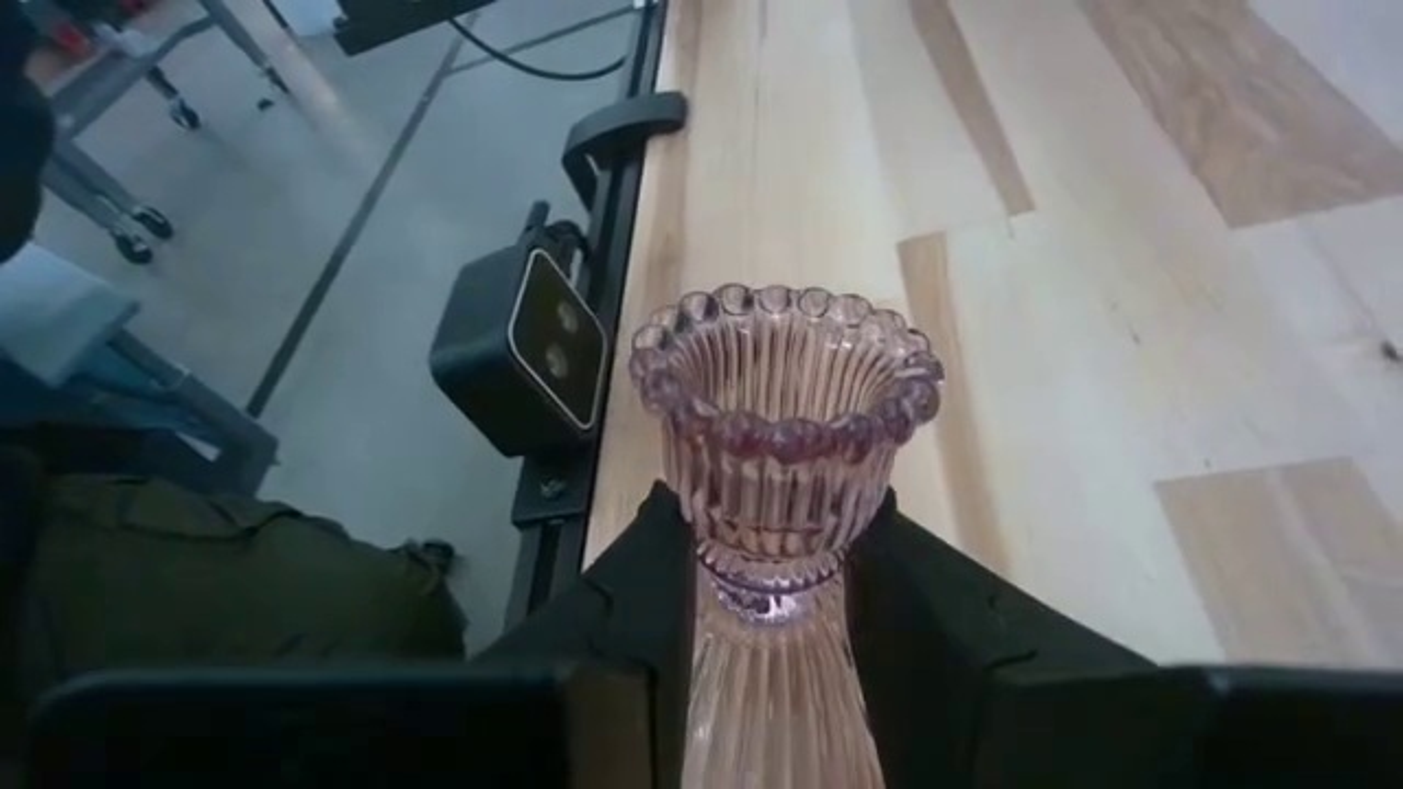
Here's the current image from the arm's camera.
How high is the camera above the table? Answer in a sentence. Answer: It's 160mm up.
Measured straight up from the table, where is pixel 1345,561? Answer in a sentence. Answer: It's 0mm up.
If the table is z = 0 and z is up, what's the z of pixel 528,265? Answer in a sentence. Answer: It's 52mm up.
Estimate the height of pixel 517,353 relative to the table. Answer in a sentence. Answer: Its height is 48mm.
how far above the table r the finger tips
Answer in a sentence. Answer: The drop is 65mm.
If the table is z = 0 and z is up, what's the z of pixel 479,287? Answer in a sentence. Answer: Its height is 53mm.
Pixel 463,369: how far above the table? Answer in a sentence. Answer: Its height is 50mm.
